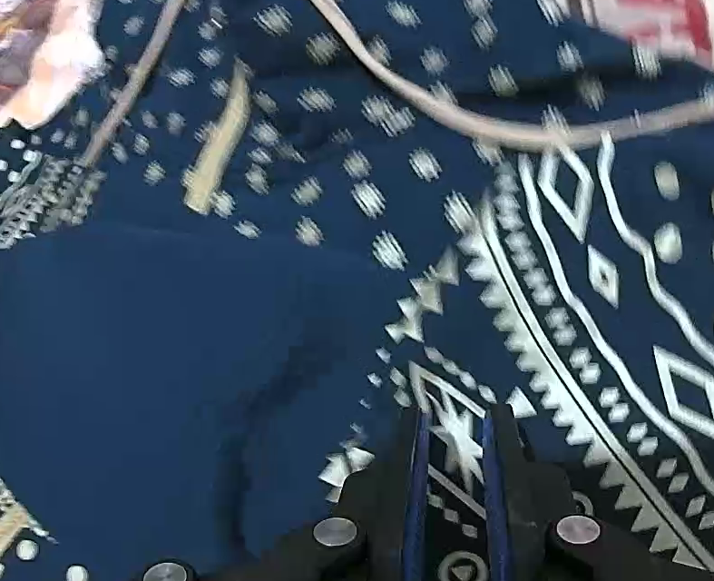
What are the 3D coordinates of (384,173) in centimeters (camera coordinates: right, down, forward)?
(0.9, -4.2, 19.8)

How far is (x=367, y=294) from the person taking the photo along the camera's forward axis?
176 mm

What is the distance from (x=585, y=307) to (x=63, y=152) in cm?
33.3

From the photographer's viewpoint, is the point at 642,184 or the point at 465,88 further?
the point at 465,88

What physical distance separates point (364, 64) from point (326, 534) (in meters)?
0.174

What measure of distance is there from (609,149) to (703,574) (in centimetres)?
13.1

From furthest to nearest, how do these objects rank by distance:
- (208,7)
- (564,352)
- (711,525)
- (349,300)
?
(208,7) → (349,300) → (564,352) → (711,525)

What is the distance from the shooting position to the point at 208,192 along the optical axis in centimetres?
23.7

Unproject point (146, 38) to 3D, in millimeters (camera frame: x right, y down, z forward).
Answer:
(-119, -133, 267)

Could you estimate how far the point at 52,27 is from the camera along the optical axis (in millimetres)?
362

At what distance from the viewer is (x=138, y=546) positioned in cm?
15.8

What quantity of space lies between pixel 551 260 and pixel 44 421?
197mm

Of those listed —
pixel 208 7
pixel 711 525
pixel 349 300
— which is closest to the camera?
pixel 711 525

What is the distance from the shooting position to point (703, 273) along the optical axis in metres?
0.132

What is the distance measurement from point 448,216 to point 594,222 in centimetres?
5.1

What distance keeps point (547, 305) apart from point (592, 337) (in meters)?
0.015

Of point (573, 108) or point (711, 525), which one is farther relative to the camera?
point (573, 108)

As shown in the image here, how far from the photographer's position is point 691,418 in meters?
0.119

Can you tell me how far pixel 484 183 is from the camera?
7.19 inches

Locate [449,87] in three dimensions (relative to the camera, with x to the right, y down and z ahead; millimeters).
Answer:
(33, -75, 195)

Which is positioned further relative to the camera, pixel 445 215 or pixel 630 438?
pixel 445 215

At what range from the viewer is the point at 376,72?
20.2 cm

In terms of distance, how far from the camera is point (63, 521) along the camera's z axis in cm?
17.0
